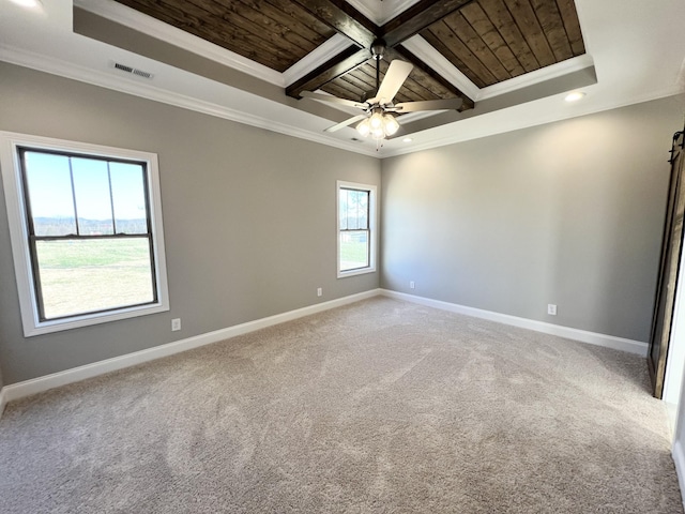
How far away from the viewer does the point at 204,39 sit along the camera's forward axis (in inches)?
93.3

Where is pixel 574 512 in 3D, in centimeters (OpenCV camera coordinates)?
(115, 126, 137)

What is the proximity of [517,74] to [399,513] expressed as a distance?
3.94m

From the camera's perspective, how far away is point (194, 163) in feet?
10.0

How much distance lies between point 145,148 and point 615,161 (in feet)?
16.2

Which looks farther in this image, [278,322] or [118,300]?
[278,322]

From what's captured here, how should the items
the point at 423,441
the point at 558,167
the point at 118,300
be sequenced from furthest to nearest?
the point at 558,167 → the point at 118,300 → the point at 423,441

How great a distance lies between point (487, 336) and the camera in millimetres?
3469

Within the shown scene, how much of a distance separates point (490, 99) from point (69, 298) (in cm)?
489

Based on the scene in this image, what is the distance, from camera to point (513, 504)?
141 cm

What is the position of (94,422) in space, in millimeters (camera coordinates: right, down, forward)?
(-1803, 1204, 2016)

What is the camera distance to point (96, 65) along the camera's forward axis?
7.63ft

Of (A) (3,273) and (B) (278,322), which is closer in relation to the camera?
(A) (3,273)

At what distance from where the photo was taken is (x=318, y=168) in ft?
13.9

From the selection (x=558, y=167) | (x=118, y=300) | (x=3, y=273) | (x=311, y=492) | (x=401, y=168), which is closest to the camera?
(x=311, y=492)

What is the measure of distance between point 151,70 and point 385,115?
2.07m

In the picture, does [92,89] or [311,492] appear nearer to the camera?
[311,492]

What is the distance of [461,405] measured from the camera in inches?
86.2

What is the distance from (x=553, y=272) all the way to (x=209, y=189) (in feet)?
14.2

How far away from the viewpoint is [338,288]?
4750mm

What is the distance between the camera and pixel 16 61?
2.14m

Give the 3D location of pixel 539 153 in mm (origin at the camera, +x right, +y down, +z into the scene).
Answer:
(2490, -1302, 3492)

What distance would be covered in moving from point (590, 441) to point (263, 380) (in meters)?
2.46
